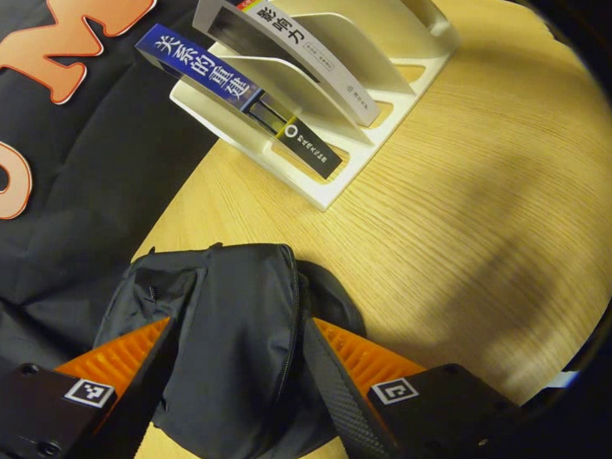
<question>Give me the range from the camera to pixel <423, 142>.</question>
<answer>24.3 cm.</answer>
<question>Measure how far pixel <302, 77> and the white bookshelf at <360, 158> are from each other.</question>
<answer>11.7 cm.</answer>
<question>Looking at this photo, is pixel <24, 335> or the white bookshelf at <360, 158> farther from where the picture was taken?</question>
<answer>Pixel <24, 335>.</answer>
<question>Depth of pixel <57, 263> from the viewer?</question>
<answer>55.9 cm.</answer>
<question>Find the distance between pixel <302, 77> and the camera.</question>
<answer>19.6 cm.</answer>
